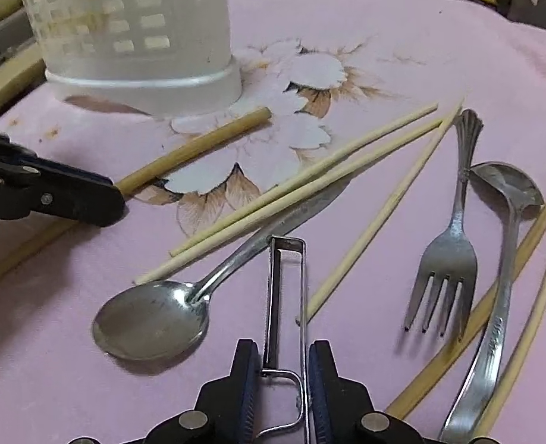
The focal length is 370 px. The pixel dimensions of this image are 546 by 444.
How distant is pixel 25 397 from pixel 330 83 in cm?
24.6

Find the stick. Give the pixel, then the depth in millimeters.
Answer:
(198,147), 187 millimeters

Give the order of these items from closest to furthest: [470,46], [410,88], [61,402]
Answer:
[61,402], [410,88], [470,46]

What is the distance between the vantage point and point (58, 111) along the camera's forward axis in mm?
240

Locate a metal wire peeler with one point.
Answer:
(288,286)

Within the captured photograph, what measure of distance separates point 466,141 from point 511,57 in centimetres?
16.8

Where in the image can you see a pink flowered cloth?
(489,55)

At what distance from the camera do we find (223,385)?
0.09 m

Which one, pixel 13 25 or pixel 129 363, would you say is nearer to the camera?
pixel 129 363

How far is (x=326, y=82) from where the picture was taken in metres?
0.23

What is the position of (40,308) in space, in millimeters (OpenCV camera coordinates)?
(-105, 37, 138)

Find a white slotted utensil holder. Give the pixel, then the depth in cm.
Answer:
(139,19), 17.1 cm

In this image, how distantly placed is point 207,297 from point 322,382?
0.204ft

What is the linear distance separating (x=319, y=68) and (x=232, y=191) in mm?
127

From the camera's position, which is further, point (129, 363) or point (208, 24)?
point (208, 24)

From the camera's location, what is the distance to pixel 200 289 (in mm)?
140

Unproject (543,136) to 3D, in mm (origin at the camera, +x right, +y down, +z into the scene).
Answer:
(182, -63, 194)

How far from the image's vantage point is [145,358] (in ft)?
0.37

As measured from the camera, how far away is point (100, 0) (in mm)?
162

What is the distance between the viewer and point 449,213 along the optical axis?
0.524 ft

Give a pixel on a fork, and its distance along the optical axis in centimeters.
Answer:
[444,274], 13.6 centimeters

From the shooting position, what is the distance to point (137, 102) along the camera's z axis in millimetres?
213
